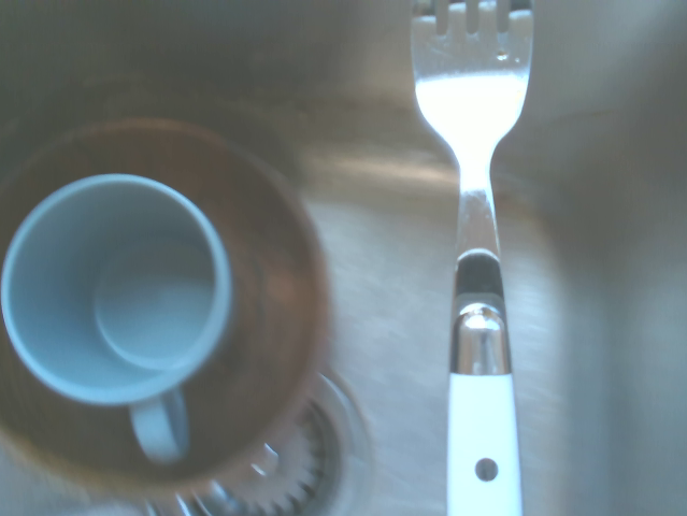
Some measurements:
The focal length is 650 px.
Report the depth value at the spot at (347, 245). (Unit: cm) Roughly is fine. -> 32 centimetres.
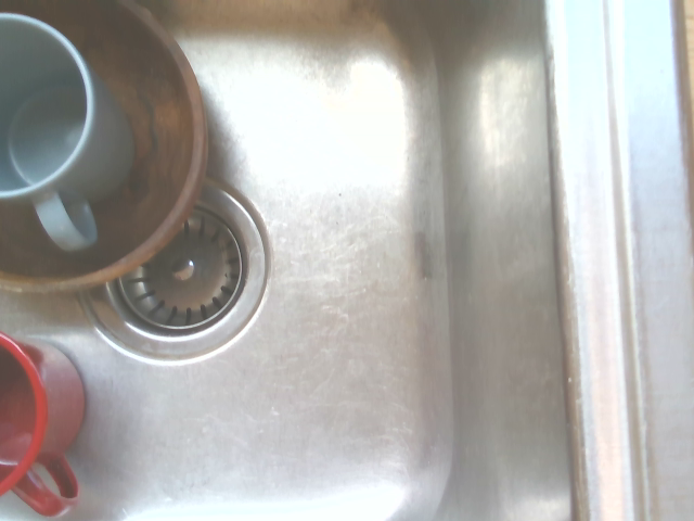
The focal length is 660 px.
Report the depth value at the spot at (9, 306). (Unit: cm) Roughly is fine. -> 36 centimetres.
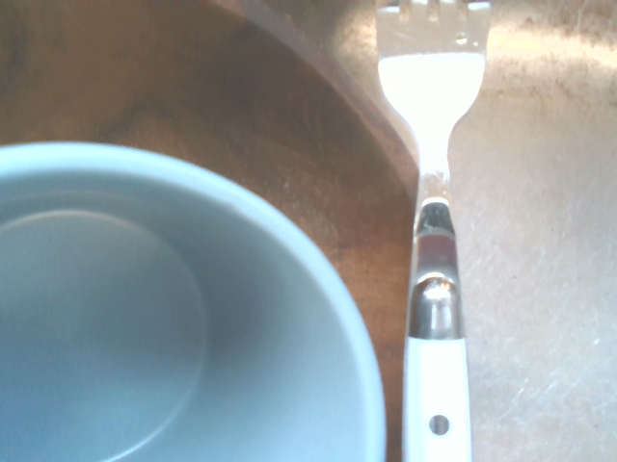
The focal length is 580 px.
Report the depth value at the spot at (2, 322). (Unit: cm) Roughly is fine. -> 13 centimetres.
